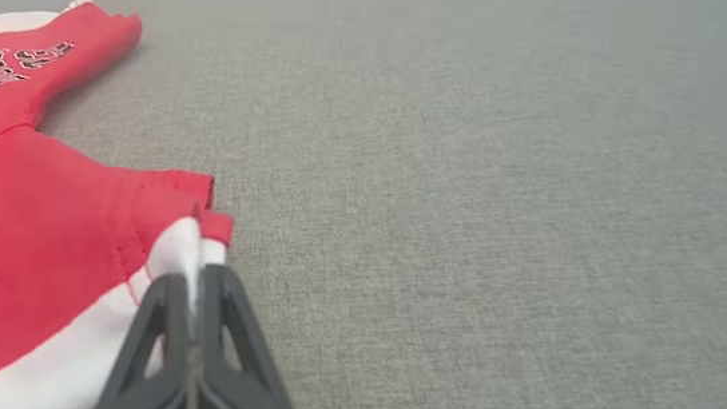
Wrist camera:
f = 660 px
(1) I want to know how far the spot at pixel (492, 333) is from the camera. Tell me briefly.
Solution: Seen from the camera, the spot at pixel (492, 333) lies at a depth of 196 millimeters.
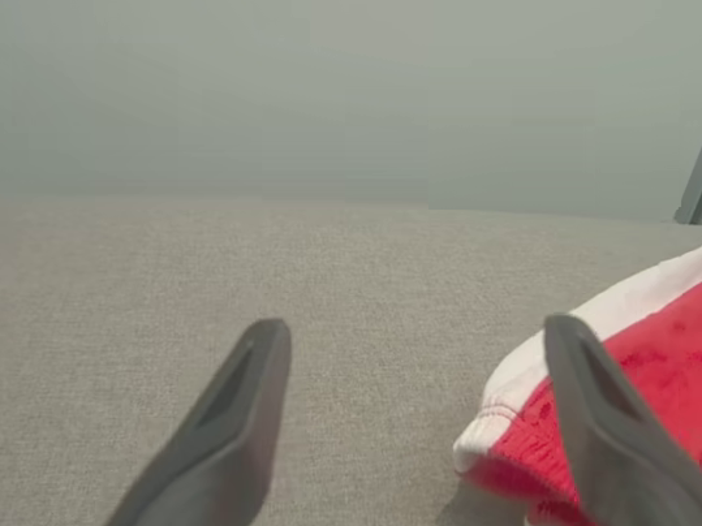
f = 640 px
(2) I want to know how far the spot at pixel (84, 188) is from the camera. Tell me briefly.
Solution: Seen from the camera, the spot at pixel (84, 188) lies at a depth of 694 millimeters.
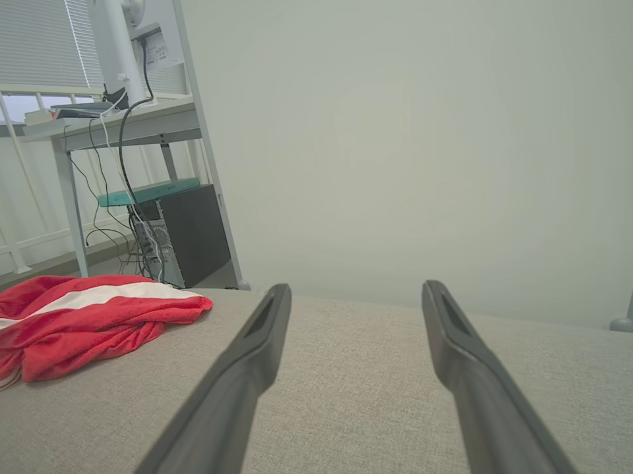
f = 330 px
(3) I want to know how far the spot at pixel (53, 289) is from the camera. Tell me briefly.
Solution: Seen from the camera, the spot at pixel (53, 289) lies at a depth of 466 millimeters.
